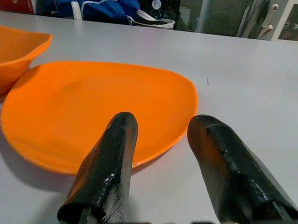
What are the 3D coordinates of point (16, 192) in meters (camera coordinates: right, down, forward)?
(-0.093, 0.057, 0.131)

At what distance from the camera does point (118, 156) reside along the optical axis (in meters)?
0.066

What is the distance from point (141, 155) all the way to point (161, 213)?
1.74 inches

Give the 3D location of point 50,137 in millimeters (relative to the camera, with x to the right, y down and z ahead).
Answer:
(-89, 25, 169)

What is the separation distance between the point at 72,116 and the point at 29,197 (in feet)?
0.303

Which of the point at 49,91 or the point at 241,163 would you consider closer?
the point at 241,163

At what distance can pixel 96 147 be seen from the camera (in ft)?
0.236

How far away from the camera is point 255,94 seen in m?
0.287

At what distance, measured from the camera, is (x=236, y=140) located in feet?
0.235

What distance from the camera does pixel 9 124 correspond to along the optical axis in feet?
0.549

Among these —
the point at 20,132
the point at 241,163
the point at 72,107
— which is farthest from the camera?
the point at 72,107

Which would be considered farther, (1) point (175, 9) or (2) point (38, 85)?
(1) point (175, 9)

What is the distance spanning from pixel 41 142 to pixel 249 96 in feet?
0.896

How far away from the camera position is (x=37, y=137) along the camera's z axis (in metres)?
0.165

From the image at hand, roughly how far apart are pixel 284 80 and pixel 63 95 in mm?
377

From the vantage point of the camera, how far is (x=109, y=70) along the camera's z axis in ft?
0.975

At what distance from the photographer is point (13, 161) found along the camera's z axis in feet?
0.491
